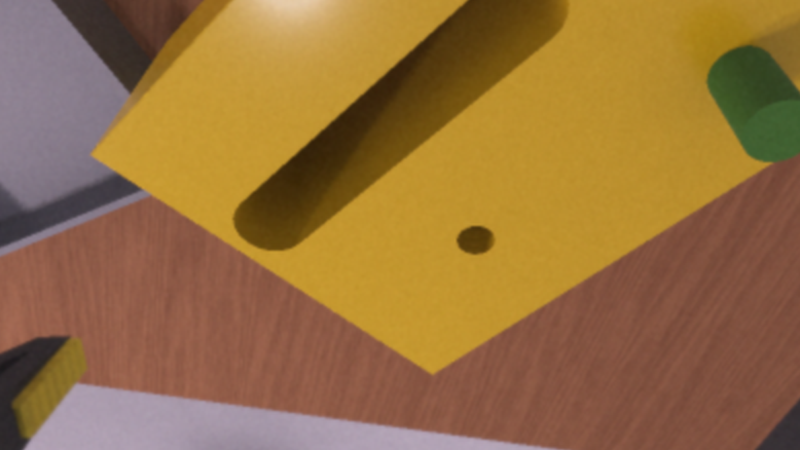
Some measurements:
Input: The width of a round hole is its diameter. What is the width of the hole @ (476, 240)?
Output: Roughly 0.012m
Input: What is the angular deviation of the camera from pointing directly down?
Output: Roughly 41 degrees
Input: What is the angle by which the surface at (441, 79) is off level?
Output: Roughly 90 degrees
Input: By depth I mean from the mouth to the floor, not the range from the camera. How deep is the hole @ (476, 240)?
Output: Roughly 0.012m
